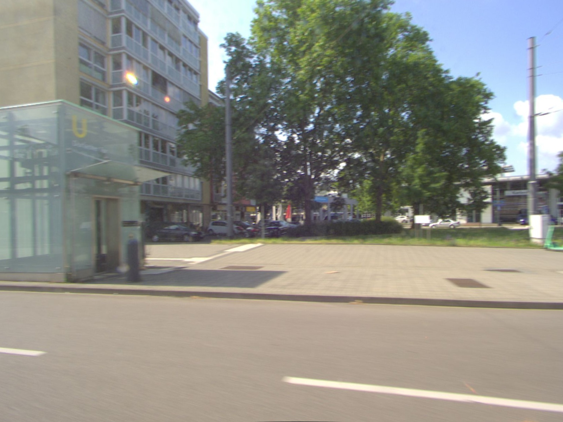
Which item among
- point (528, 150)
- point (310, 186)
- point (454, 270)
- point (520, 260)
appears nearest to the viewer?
point (454, 270)

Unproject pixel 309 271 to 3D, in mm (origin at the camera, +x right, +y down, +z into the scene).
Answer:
(846, 1713, 10143)

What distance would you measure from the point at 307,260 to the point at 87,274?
7050 millimetres

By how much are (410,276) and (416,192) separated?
10999 mm

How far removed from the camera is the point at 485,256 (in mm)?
12865

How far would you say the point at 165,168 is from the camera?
32611 mm

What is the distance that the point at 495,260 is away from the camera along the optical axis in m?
11.8

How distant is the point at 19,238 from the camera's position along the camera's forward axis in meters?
9.10

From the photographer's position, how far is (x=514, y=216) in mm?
56254

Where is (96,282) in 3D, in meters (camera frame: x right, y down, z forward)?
(-4.44, 1.66, 8.51)

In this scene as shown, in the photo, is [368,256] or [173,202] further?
[173,202]

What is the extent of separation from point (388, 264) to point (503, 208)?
65548 millimetres

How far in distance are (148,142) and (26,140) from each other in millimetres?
22223

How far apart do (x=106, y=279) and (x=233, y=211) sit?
41067 mm

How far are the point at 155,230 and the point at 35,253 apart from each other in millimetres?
18101

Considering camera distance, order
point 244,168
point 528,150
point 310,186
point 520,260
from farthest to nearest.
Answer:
point 310,186, point 244,168, point 528,150, point 520,260

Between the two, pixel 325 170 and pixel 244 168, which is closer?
pixel 244 168

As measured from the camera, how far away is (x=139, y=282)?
27.7ft

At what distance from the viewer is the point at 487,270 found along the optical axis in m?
10.0

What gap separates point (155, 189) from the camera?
31.2m

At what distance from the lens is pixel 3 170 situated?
9.27 meters

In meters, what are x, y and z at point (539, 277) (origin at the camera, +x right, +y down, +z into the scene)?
(6.62, 1.65, 8.53)
